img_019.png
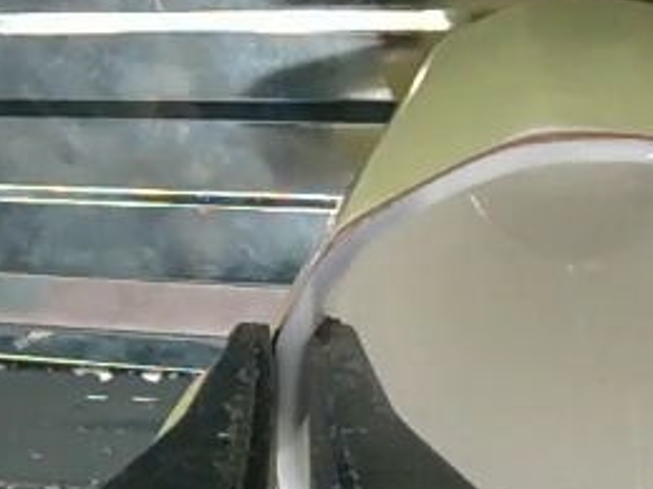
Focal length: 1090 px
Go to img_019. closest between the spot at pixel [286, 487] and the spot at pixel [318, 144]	The spot at pixel [286, 487]
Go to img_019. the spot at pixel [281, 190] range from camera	0.258 m
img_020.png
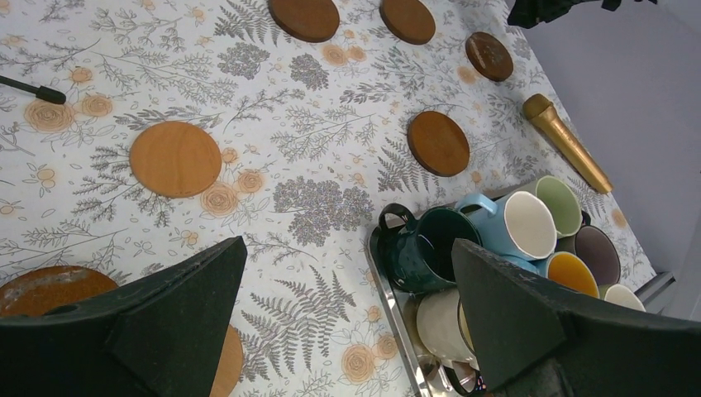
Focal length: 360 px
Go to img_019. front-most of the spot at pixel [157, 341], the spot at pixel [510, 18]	The spot at pixel [510, 18]
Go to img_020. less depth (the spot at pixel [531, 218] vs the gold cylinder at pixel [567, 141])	The spot at pixel [531, 218]
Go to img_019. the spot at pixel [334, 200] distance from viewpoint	0.256 m
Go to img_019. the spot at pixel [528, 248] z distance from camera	0.200 m
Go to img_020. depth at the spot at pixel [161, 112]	0.399 m
